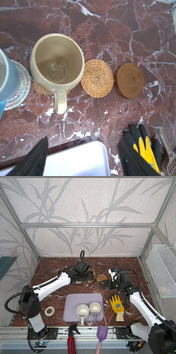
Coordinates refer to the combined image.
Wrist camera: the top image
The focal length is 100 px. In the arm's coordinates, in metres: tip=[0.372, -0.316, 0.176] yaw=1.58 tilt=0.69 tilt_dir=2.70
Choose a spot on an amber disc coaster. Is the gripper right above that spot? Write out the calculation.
Amber disc coaster: at (130, 80)
Where the gripper would land: (59, 119)
Gap right in the image ≈ 0.222 m
Gap up in the image ≈ 0.103 m
Image right, in the arm's axes = (cos(yaw), sin(yaw)) = (cos(1.58), sin(1.58)) = (-0.009, 1.000)
Image up, in the arm's axes = (-sin(yaw), cos(yaw)) = (-1.000, -0.009)
Move = gap right × image right + gap up × image up = 0.222 × (-0.009, 1.000) + 0.103 × (-1.000, -0.009) = (-0.105, 0.221) m
Target = tip + move = (0.372, -0.316) + (-0.105, 0.221) = (0.267, -0.095) m
Length of the move = √((-0.105)² + 0.221²) = 0.245 m
Lined up (within 0.02 m)? 0.245 ≥ 0.02, so no
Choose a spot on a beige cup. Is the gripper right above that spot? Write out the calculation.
Beige cup: at (57, 65)
Where the gripper would land: (59, 119)
Gap right in the image ≈ -0.012 m
Gap up in the image ≈ 0.124 m
Image right, in the arm's axes = (cos(yaw), sin(yaw)) = (cos(1.58), sin(1.58)) = (-0.009, 1.000)
Image up, in the arm's axes = (-sin(yaw), cos(yaw)) = (-1.000, -0.009)
Move = gap right × image right + gap up × image up = -0.012 × (-0.009, 1.000) + 0.124 × (-1.000, -0.009) = (-0.124, -0.013) m
Target = tip + move = (0.372, -0.316) + (-0.124, -0.013) = (0.248, -0.329) m
Length of the move = √((-0.124)² + (-0.013)²) = 0.125 m
Lined up (within 0.02 m)? 0.125 ≥ 0.02, so no
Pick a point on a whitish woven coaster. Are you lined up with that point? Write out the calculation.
Whitish woven coaster: at (23, 85)
Where the gripper would land: (59, 119)
Gap right in the image ≈ -0.083 m
Gap up in the image ≈ 0.075 m
Image right, in the arm's axes = (cos(yaw), sin(yaw)) = (cos(1.58), sin(1.58)) = (-0.009, 1.000)
Image up, in the arm's axes = (-sin(yaw), cos(yaw)) = (-1.000, -0.009)
Move = gap right × image right + gap up × image up = -0.083 × (-0.009, 1.000) + 0.075 × (-1.000, -0.009) = (-0.074, -0.084) m
Target = tip + move = (0.372, -0.316) + (-0.074, -0.084) = (0.298, -0.400) m
Length of the move = √((-0.074)² + (-0.084)²) = 0.112 m
Lined up (within 0.02 m)? 0.112 ≥ 0.02, so no
